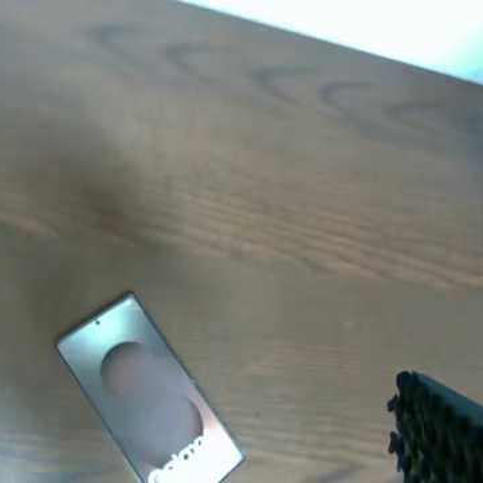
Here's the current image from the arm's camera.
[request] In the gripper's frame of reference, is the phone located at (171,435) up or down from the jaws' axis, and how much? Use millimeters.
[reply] 214 mm down
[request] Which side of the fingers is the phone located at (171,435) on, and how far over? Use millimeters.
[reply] 16 mm left
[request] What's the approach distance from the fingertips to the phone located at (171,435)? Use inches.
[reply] 6.6 in
